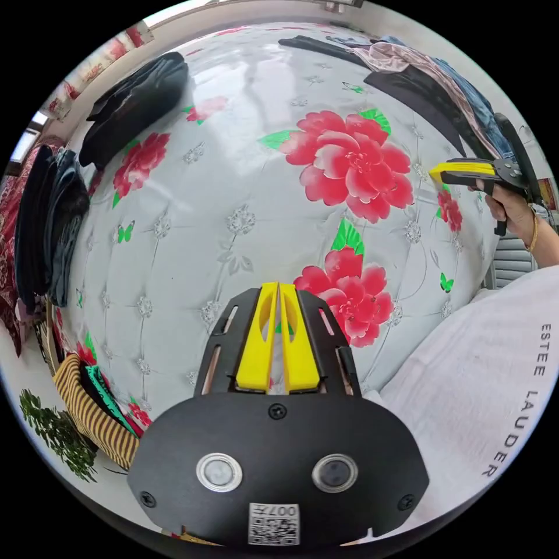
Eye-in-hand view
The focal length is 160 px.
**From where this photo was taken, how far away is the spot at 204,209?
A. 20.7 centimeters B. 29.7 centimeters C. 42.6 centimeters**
A. 20.7 centimeters

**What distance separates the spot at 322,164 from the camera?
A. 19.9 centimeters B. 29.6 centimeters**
A. 19.9 centimeters

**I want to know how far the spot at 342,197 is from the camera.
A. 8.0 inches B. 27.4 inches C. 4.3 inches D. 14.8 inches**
A. 8.0 inches

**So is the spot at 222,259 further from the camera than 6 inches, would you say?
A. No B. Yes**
B. Yes

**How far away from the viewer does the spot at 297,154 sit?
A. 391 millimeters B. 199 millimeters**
B. 199 millimeters

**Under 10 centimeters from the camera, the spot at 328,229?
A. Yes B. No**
B. No

